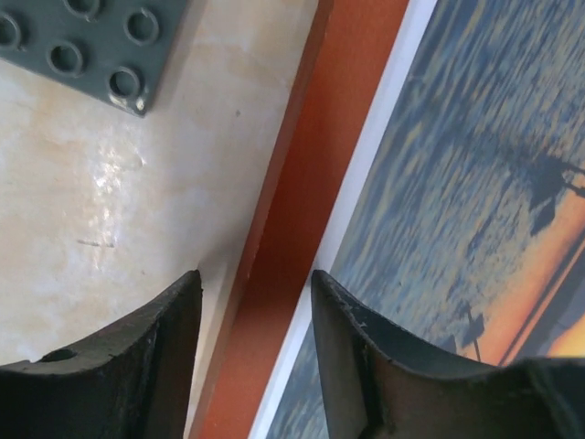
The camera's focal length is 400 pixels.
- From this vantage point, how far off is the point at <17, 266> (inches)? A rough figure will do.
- Approximately 5 in
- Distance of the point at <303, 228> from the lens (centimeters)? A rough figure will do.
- Approximately 15 cm
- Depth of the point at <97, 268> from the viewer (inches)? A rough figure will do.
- Approximately 5 in
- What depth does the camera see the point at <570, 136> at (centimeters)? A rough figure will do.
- Approximately 16 cm
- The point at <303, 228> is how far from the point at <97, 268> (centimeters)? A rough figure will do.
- Approximately 8 cm
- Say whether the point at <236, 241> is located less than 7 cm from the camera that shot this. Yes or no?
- No
